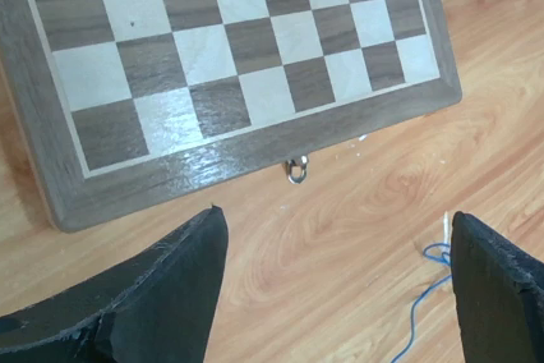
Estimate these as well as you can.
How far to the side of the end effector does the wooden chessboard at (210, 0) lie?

Left by 7.3 cm.

